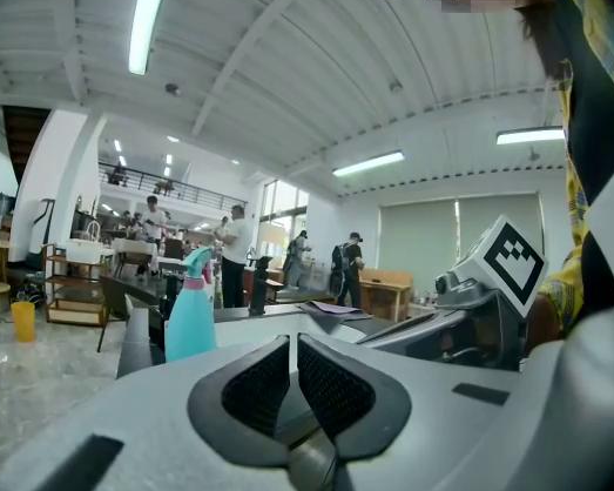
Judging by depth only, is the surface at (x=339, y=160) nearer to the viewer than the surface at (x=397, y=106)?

no

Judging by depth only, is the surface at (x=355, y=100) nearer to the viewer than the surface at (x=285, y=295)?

yes

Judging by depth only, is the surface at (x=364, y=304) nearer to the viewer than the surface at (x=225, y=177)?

yes

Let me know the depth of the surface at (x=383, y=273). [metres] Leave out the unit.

3.72

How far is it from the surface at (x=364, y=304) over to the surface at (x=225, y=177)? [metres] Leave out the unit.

4.85

